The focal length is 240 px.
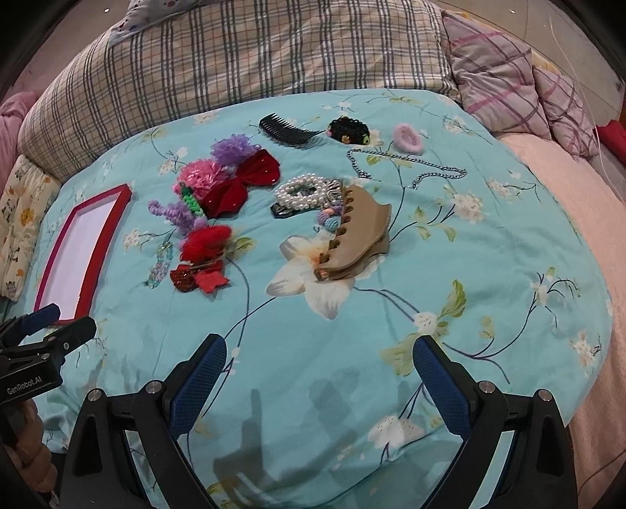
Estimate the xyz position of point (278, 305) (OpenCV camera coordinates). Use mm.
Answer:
(-32, 31, 197)

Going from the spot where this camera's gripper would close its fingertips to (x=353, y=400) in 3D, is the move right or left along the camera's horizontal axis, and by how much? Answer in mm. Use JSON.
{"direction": "right", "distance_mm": 23}

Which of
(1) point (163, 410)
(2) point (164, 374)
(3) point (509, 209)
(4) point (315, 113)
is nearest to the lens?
(1) point (163, 410)

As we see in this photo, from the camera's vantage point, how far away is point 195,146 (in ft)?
1.316

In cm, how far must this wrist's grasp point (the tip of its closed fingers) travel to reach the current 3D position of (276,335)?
6.2

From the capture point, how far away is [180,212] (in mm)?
251

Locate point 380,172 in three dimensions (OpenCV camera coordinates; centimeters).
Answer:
(8.4, -12.8, 29.7)

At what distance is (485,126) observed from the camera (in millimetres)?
431

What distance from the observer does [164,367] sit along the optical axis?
0.179m

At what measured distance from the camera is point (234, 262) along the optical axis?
0.243 metres

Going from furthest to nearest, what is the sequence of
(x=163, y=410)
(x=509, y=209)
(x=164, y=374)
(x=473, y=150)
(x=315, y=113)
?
(x=315, y=113) > (x=473, y=150) > (x=509, y=209) > (x=164, y=374) > (x=163, y=410)

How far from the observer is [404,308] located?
17.3 centimetres

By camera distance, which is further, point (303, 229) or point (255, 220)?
point (255, 220)

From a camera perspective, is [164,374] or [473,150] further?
[473,150]

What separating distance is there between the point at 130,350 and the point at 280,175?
0.296 m

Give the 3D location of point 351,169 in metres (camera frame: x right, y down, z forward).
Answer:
(0.047, -0.135, 0.306)

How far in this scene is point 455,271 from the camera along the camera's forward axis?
0.199 m

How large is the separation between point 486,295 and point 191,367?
221mm

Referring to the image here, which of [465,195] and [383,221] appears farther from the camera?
[465,195]

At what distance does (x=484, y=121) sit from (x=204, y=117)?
0.695 m

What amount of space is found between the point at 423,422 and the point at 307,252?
17.9 cm

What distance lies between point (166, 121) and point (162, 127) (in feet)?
0.128

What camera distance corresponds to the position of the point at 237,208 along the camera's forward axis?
0.286 metres

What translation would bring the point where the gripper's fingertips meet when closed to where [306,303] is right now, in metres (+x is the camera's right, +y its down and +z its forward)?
(-0.010, -0.008, 0.064)

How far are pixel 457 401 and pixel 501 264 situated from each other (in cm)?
20.4

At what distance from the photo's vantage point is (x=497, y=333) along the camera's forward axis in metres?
0.157

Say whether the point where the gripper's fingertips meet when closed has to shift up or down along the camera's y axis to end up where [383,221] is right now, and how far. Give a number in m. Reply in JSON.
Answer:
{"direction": "up", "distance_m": 0.080}
